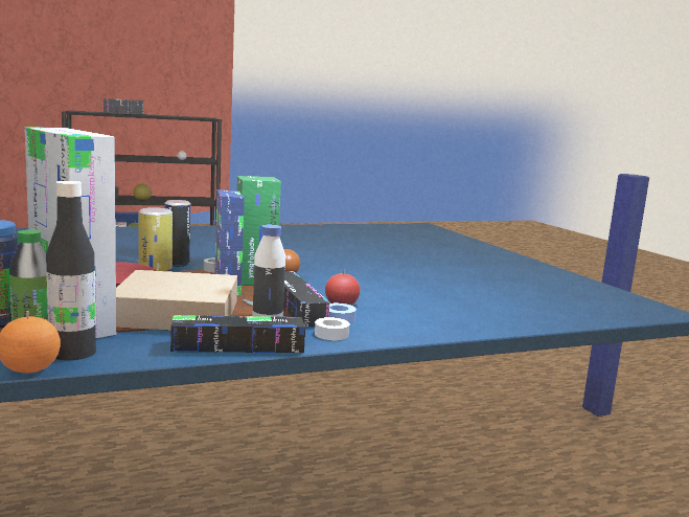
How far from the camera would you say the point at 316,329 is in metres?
1.037

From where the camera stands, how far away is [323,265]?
150.3 cm

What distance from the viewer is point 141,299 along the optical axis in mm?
996

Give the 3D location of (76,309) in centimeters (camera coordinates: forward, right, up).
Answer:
(86.4, -34.7, -6.6)

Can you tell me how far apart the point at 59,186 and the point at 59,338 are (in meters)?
0.192

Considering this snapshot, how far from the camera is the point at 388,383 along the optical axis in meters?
2.621

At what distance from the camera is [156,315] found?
1002 mm

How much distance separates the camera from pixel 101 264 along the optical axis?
93.6 cm

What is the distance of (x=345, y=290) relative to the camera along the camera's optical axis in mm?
1171

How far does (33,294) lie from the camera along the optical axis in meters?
0.926

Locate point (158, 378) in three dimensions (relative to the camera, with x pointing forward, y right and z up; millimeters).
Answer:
(875, -243, -156)

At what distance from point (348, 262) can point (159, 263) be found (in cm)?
43.9

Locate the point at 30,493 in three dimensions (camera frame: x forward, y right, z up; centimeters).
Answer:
(173.3, -81.9, -61.3)

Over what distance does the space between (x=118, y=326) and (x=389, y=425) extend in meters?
1.436

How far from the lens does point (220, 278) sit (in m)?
1.134

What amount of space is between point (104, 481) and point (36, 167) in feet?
3.698

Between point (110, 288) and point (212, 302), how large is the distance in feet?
0.486
